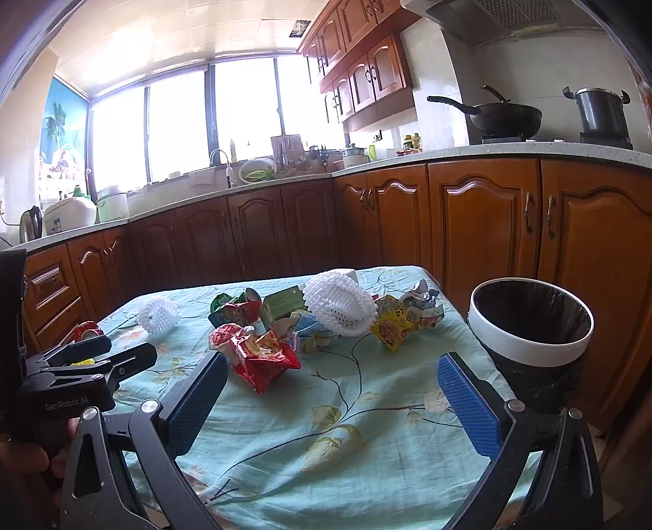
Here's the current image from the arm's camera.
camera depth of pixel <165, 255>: 4.3 feet
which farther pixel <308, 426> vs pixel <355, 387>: pixel <355, 387>
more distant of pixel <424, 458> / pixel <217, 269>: pixel <217, 269>
